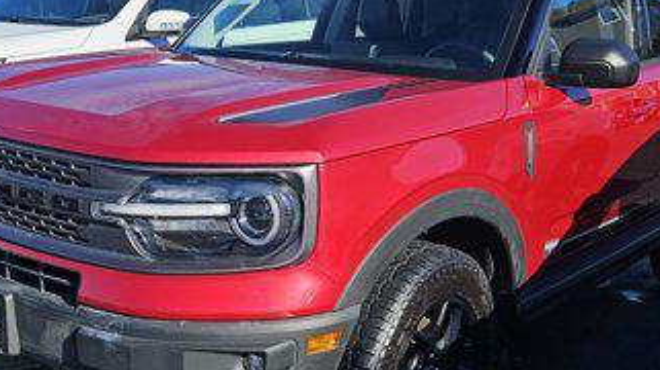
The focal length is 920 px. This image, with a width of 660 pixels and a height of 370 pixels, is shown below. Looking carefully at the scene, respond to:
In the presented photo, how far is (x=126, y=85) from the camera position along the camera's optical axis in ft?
10.2

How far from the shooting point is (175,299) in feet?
7.99

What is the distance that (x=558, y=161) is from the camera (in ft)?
11.5

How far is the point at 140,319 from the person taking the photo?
8.00 feet

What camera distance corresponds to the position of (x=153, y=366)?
242cm

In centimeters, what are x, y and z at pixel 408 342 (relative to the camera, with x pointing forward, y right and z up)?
(282, 24, -48)

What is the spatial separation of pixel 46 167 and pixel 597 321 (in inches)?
129

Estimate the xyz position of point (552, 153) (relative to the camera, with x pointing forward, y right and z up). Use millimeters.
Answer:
(3462, 812, 116)

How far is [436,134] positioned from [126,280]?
1.06 m

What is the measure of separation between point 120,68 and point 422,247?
1.37m

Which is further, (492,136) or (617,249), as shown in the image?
(617,249)

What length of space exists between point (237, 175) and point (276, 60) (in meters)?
1.26

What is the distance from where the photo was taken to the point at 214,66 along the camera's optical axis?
140 inches

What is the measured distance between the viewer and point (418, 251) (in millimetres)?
2894

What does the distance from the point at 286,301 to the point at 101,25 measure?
4463 millimetres

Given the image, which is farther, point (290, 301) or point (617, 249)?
point (617, 249)

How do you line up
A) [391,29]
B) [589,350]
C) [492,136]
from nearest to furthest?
[492,136] < [391,29] < [589,350]

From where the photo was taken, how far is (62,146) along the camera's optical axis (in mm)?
2635

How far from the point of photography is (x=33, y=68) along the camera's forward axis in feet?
11.3

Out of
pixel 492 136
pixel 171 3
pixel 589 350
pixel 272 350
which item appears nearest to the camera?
pixel 272 350

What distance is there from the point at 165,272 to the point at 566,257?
193 centimetres

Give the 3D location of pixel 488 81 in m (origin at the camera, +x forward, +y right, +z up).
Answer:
(3.26, 0.55, 0.36)

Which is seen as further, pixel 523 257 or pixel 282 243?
pixel 523 257
